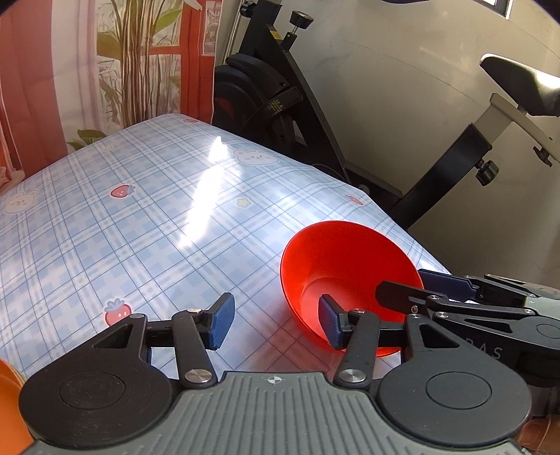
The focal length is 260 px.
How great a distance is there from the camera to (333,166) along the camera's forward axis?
0.62 meters

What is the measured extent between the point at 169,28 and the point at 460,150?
0.64 m

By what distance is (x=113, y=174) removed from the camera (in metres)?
0.29

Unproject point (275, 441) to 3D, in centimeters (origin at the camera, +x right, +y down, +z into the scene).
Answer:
(0.0, 4.0, 3.9)

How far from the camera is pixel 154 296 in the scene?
0.622ft

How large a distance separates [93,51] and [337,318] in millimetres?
566

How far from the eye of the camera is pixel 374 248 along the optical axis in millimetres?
209

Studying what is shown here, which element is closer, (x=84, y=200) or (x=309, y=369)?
(x=309, y=369)

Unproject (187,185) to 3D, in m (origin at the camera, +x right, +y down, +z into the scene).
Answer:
(-0.101, -0.060, 0.290)

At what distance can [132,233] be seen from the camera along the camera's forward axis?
0.23 m

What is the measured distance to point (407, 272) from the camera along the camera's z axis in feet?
0.62

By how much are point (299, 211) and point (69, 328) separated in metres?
0.26

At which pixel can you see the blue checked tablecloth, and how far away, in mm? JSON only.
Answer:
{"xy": [140, 227], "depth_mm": 236}

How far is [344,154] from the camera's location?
0.89 meters

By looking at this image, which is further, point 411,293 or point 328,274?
point 328,274

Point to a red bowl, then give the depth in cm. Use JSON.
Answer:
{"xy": [343, 276], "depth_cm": 22.5}

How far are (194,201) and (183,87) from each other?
0.41 m

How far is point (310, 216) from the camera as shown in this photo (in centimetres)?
28.6

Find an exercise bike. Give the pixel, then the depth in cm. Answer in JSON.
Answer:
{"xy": [280, 105], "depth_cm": 59.4}

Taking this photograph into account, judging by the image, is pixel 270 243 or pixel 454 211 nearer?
pixel 270 243
